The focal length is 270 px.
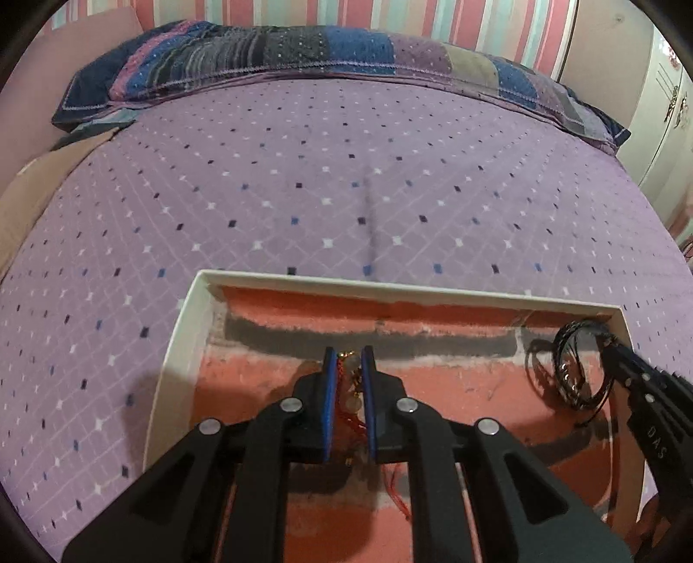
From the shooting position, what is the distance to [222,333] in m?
0.150

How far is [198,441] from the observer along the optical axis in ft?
0.172

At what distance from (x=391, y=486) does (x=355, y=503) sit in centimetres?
2.1

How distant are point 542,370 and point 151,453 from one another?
9.48 inches

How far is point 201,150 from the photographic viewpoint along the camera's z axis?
278 millimetres

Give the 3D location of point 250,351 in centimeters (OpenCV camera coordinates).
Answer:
(-5.6, 3.9, 14.6)

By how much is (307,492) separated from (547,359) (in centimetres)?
18.2

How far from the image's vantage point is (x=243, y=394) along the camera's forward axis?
0.132 meters

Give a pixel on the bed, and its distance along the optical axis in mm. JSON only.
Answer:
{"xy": [347, 182], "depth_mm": 244}

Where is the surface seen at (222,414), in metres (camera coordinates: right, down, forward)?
(-0.069, 0.072, 0.124)

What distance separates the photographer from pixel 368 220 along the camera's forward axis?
0.216 metres

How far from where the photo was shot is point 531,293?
0.184 meters

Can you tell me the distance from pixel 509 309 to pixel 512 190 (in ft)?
0.660

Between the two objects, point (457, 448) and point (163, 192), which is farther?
point (163, 192)

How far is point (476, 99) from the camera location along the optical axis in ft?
1.761

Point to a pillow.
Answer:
(303, 52)

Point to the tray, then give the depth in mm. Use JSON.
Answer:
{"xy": [182, 338], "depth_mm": 120}

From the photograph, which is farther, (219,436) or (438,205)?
(438,205)

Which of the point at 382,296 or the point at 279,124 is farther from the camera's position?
the point at 279,124

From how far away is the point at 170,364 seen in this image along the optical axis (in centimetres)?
10.8

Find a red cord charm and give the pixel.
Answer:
[352, 401]
